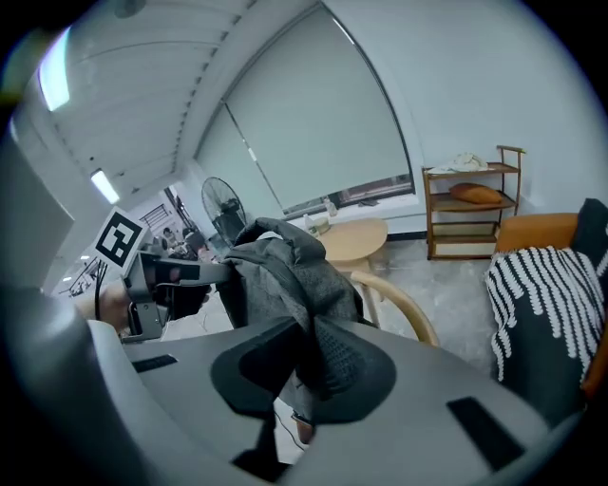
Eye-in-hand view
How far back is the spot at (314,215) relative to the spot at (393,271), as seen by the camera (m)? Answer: 0.97 m
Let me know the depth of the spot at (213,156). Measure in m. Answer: 2.59 m
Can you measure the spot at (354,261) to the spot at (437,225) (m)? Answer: 1.09 m
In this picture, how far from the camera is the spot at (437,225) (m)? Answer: 1.14 m
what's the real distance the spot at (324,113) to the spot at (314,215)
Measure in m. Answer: 1.39 m
